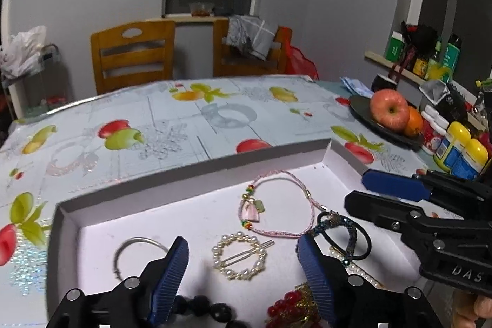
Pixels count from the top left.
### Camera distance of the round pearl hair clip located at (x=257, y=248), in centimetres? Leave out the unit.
16.8

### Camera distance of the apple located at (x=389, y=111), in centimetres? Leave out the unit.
33.0

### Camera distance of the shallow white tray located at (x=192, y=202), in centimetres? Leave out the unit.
19.3

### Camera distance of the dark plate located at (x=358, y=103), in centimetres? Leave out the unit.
41.8

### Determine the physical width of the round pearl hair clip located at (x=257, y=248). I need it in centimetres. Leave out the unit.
4.2

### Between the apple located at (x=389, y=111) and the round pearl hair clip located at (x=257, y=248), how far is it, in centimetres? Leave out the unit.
36.8

